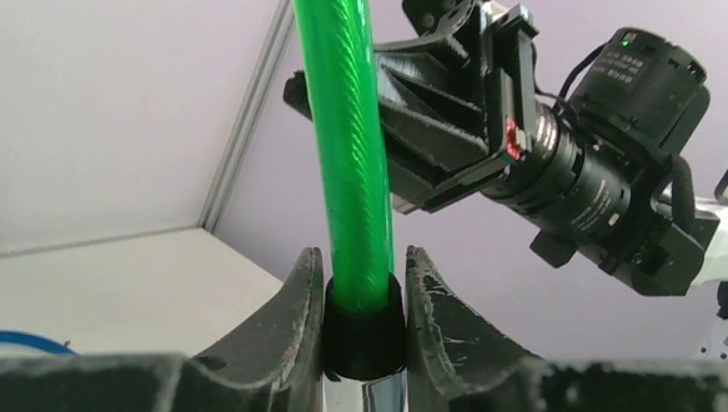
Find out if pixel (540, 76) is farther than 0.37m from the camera yes
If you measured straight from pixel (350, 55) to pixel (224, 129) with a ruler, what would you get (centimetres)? 93.8cm
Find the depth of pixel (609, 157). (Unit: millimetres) 300mm
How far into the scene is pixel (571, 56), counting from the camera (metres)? 0.775m
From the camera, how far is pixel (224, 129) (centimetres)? 98.3cm
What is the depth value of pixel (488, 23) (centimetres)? 28.1cm
